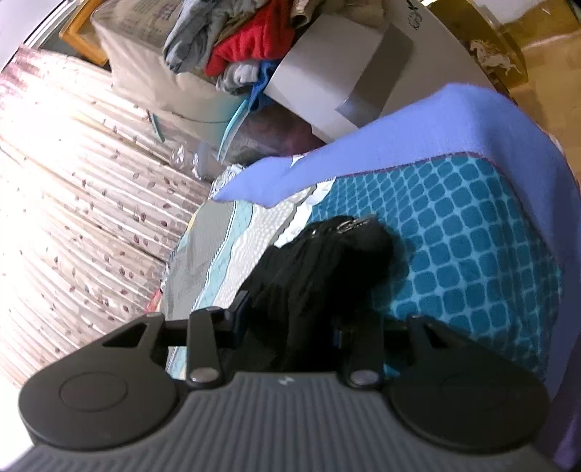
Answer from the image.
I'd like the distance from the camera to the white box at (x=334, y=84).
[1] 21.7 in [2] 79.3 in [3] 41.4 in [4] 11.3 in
[4]
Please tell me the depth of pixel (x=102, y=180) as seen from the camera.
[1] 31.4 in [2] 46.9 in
[2]
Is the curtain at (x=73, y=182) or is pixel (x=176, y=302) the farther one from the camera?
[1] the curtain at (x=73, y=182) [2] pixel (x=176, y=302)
[1]
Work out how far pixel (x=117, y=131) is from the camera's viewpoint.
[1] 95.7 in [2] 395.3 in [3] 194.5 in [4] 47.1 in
[4]
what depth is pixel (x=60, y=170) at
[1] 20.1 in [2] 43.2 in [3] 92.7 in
[2]
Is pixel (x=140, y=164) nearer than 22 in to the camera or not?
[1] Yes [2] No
[2]
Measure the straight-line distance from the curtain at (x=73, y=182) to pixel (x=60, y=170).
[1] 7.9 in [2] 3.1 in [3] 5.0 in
[3]
